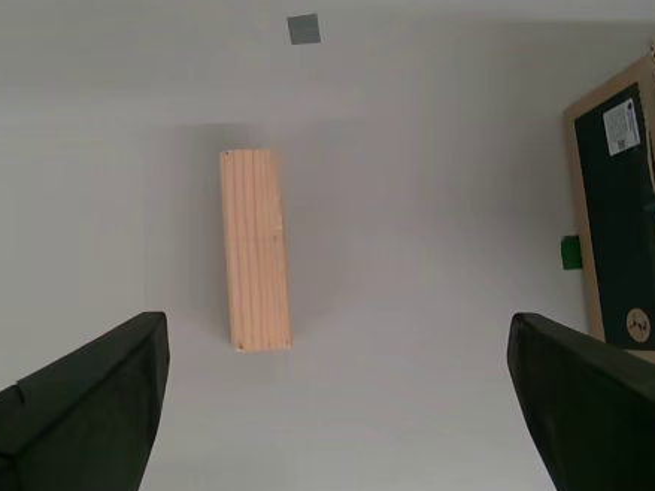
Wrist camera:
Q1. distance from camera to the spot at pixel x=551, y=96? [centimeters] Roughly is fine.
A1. 46

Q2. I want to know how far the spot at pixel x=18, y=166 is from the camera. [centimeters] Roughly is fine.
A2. 40

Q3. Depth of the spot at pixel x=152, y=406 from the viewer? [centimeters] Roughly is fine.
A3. 9

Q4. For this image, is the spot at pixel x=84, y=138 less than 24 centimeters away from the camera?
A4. Nope

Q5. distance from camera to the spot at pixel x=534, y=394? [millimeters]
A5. 100

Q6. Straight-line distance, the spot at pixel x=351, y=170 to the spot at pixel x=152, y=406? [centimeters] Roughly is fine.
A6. 35

